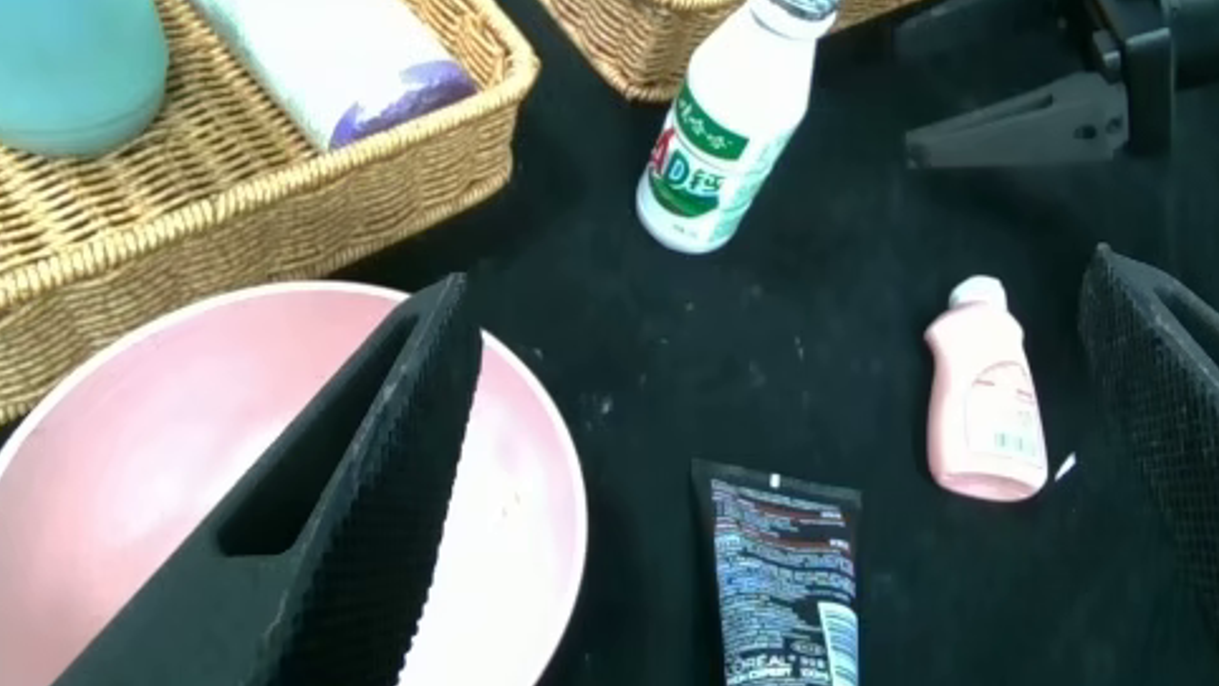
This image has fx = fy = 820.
How far from the camera would you say the pale pink bottle is? No need to be exact.
Roughly 37cm.

How far is the black tube from where the picture was taken? No need to be exact.
Roughly 29cm.

Width of the pale pink bottle please. No need to be exact.
Roughly 5cm.

Need depth of the pink bowl from the camera. No need to be exact.
Roughly 27cm.

